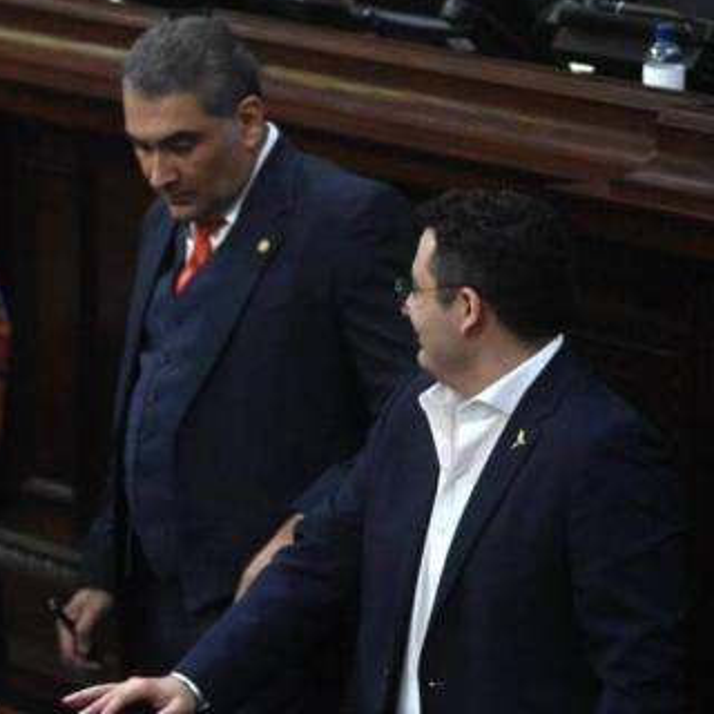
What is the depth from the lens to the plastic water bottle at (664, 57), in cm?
965.6
